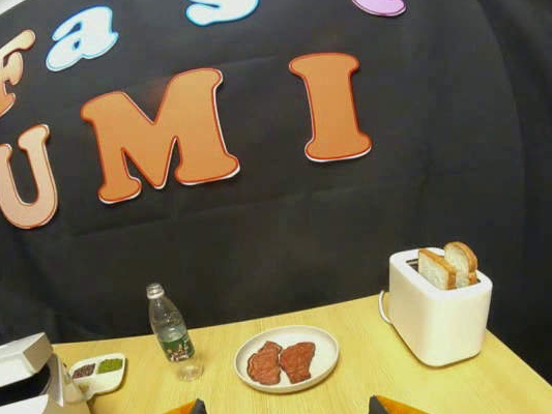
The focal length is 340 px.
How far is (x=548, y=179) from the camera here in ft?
2.153

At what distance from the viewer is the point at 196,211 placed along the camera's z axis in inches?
29.39

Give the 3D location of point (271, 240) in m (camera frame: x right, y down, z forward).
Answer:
(-0.010, 0.088, 0.762)

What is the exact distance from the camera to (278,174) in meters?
0.738

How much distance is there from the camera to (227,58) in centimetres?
69.2

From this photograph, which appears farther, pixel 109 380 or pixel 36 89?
pixel 36 89

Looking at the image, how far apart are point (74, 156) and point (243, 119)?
0.434 meters

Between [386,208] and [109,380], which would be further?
[386,208]

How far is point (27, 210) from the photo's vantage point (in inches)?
28.67

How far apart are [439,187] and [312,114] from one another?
36.9 cm

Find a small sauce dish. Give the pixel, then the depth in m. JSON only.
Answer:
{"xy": [98, 373], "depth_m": 0.564}

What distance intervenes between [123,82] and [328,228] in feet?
2.093

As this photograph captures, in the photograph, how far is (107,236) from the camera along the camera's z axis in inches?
29.52

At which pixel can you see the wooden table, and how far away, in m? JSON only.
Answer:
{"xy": [506, 395], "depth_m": 0.306}

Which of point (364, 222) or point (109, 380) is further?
point (364, 222)

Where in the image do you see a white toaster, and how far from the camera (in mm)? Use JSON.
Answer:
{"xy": [439, 307], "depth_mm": 404}

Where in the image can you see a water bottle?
(170, 323)

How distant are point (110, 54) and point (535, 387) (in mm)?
1140

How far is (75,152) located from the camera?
0.711m

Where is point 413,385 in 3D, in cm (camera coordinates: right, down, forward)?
(20.8, 29.5, 39.4)

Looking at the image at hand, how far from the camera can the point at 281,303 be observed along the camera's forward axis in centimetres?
78.7
